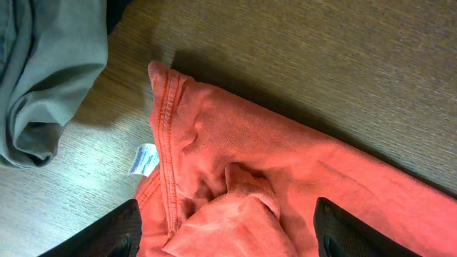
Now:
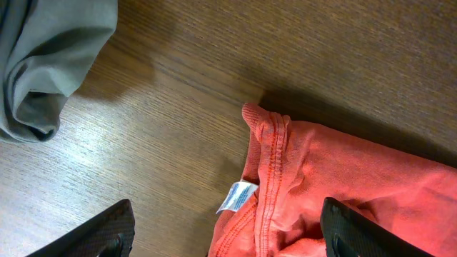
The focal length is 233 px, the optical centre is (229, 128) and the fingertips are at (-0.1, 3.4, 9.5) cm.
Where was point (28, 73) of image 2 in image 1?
[27, 106]
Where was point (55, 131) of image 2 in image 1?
[51, 157]
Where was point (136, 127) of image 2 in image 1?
[129, 150]
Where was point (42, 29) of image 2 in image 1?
[41, 69]
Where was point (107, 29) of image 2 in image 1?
[98, 65]
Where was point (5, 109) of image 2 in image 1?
[6, 139]
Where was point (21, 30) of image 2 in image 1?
[23, 70]
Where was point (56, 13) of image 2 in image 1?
[53, 55]
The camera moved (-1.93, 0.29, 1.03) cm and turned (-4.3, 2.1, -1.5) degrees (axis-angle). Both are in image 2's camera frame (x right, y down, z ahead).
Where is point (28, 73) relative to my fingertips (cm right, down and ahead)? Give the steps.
In image 1: (27, 106)
Lens distortion: small
Without the rotation = (27, 106) rotated by (4.3, -2.1, 1.5) degrees = (10, 81)
Disparity in x = 10 − 28 = -18 px
Pixels from centre = 10 − 229 = -219 px
Depth = (focal length × move right − pixels from centre × move ahead) / disparity = (233 × (-1.93) − (-219) × 1.03) / (-18) = (-449.69 − (-225.57)) / (-18) = -224.12 / (-18) = 12.5 cm
Right of the camera ≈ -11.0 cm
Down from the camera ≈ -3.0 cm
Offset = (right, down, depth) − fingertips = (-11.0, -3.0, 12.5) − (-0.1, 3.4, 9.5) = (-10.9, -6.4, 3.0) cm
Between the fingers? no
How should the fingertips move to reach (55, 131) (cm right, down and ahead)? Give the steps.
In image 1: (51, 157)
Lens distortion: small
Without the rotation = (51, 157) rotated by (4.3, -2.1, 1.5) degrees = (38, 135)
Disparity in x = 38 − 55 = -17 px
Pixels from centre = 38 − 229 = -191 px
Depth = (focal length × move right − pixels from centre × move ahead) / disparity = (233 × (-1.93) − (-191) × 1.03) / (-17) = (-449.69 − (-196.73)) / (-17) = -252.96 / (-17) = 14.9 cm
Right of the camera ≈ -11.3 cm
Down from the camera ≈ 0.2 cm
Offset = (right, down, depth) − fingertips = (-11.3, 0.2, 14.9) − (-0.1, 3.4, 9.5) = (-11.2, -3.2, 5.4) cm
Between the fingers? no
